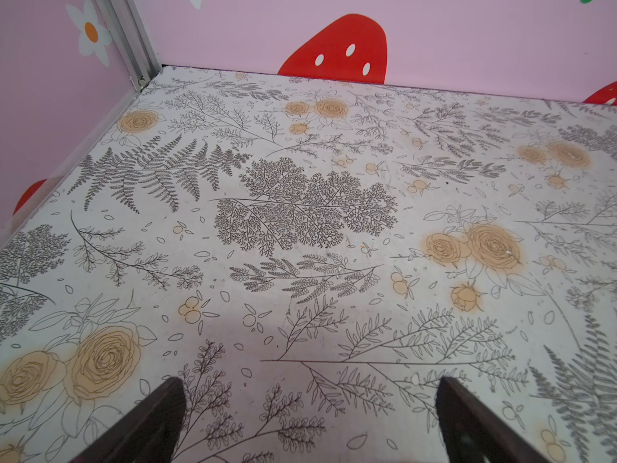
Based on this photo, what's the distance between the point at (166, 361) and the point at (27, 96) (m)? 0.297m
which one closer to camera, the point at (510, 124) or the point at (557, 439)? the point at (557, 439)
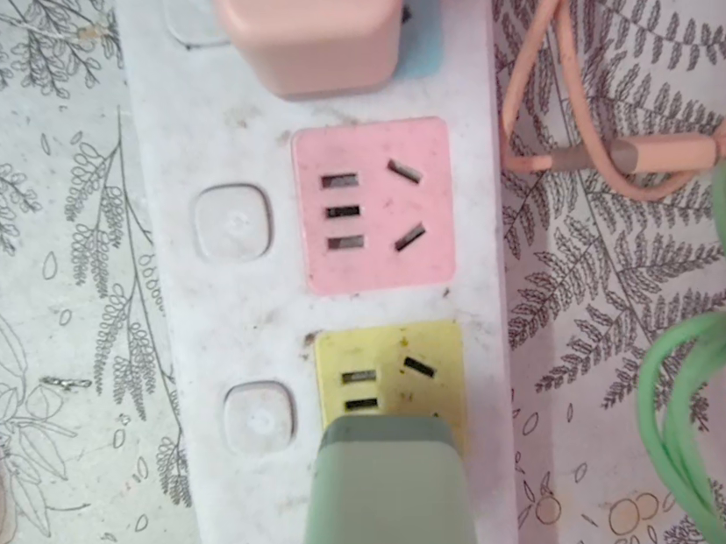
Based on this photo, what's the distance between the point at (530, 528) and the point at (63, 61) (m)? 0.177m
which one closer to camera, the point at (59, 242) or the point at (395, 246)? the point at (395, 246)
